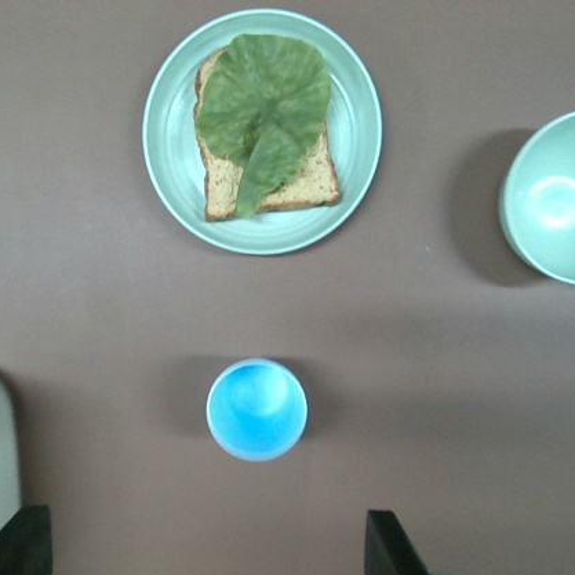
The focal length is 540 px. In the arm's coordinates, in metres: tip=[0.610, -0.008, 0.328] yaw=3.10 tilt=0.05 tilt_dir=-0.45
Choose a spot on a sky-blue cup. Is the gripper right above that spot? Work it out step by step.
Sky-blue cup: at (258, 410)
Spot straight below the gripper: (247, 381)
Error right in the picture ~ 0.010 m
Error up in the picture ~ -0.027 m
Picture right, in the arm's axes = (cos(yaw), sin(yaw)) = (cos(3.10), sin(3.10)) = (-0.999, 0.042)
Picture up, in the arm's axes = (-sin(yaw), cos(yaw)) = (-0.042, -0.999)
Move = error right * picture right + error up * picture up = 0.010 * (-0.999, 0.042) + (-0.027) * (-0.042, -0.999) = (-0.009, 0.027) m
Goal = tip + move = (0.610, -0.008) + (-0.009, 0.027) = (0.601, 0.019) m
Distance to move = sqrt((-0.009)**2 + 0.027**2) = 0.028 m
Lined up (within 0.02 m)? 0.028 >= 0.02, so no
